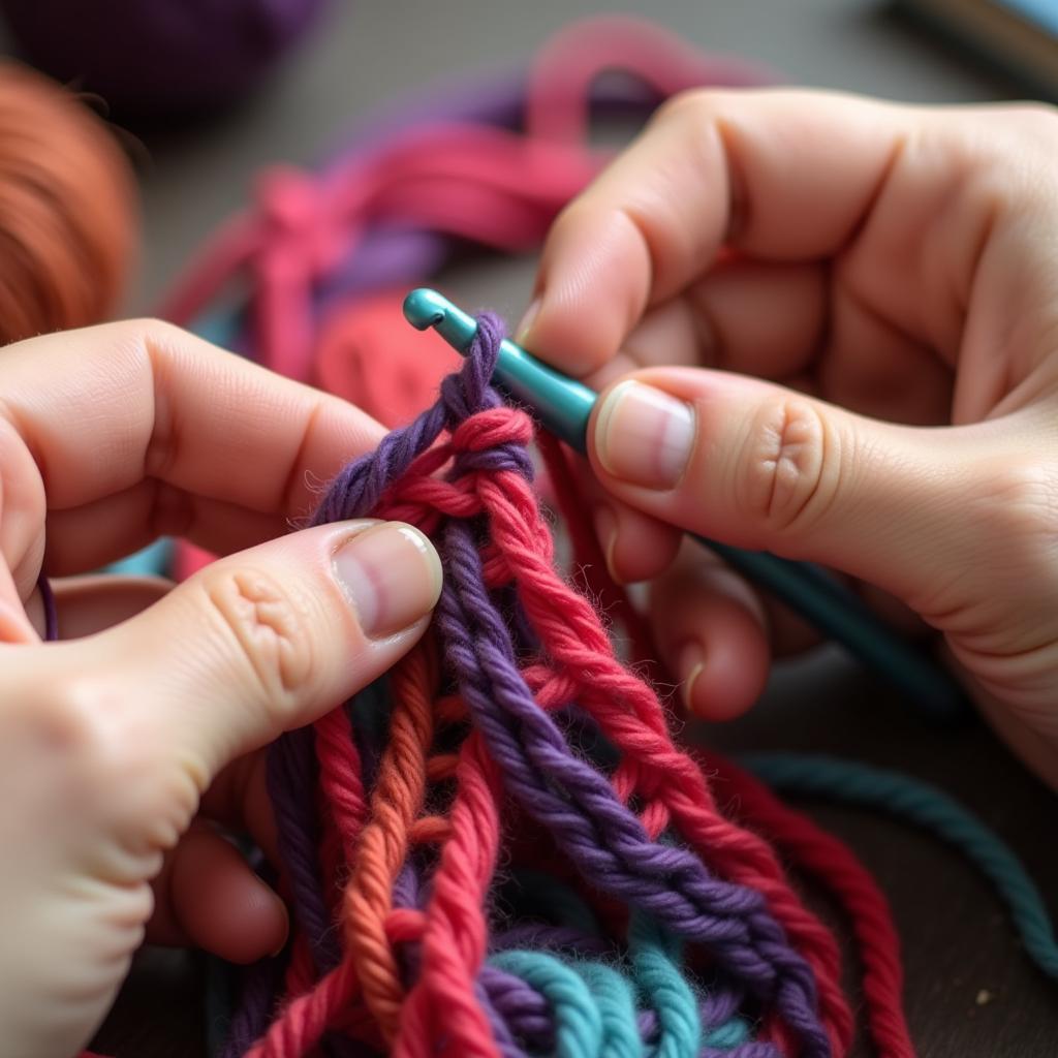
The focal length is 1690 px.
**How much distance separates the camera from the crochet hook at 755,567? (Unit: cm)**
Roughly 32 centimetres from the viewpoint.

